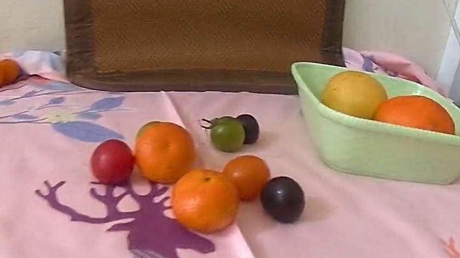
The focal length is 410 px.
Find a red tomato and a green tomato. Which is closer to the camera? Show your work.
Red tomato: at (112, 161), depth ~ 26.2 cm
Green tomato: at (228, 133), depth ~ 32.6 cm
Depths: 26.2 < 32.6
Closer: red tomato
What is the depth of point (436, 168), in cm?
32.3
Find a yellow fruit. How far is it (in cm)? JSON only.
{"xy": [354, 94], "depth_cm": 35.5}
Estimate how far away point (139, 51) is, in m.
0.512
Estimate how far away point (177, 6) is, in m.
0.494
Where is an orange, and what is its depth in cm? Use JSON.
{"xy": [415, 114], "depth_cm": 31.5}
